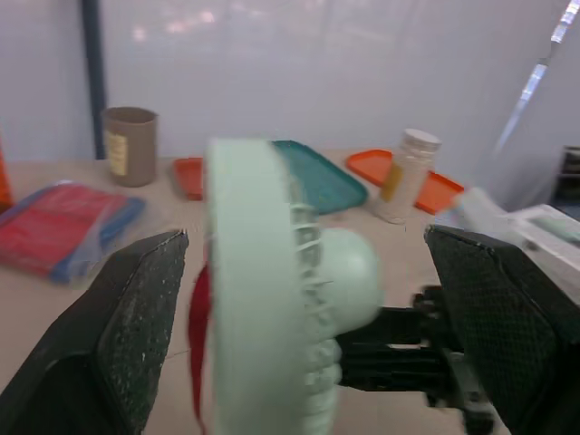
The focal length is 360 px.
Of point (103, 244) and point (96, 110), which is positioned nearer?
point (103, 244)

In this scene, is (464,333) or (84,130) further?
(84,130)

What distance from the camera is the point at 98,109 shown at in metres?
0.599

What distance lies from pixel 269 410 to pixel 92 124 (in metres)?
0.669

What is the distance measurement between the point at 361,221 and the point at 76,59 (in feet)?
1.742

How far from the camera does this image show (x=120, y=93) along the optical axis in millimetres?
626

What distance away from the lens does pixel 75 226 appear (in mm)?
375

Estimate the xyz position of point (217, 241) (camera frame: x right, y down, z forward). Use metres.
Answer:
(-0.018, 0.006, 0.090)

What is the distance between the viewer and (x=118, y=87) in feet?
2.033

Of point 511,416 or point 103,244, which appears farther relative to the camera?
point 103,244

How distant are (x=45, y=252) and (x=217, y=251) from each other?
0.335 metres

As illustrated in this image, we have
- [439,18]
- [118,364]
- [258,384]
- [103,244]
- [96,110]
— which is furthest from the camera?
[439,18]

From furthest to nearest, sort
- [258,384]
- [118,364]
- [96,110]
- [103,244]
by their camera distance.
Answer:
[96,110]
[103,244]
[258,384]
[118,364]

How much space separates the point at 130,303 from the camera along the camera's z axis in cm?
6.6

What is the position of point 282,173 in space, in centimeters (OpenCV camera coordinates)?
(-0.2, -1.3, 10.7)

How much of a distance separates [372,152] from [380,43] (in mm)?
268

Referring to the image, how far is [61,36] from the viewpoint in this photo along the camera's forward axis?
549mm

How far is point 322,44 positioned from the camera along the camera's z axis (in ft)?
2.550

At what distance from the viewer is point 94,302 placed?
0.063 meters

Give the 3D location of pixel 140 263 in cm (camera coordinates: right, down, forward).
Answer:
(-3.0, 0.9, 7.2)

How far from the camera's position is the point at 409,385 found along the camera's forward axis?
0.181 metres

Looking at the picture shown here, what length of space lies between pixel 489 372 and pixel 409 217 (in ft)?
1.824

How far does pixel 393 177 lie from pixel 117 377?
534mm
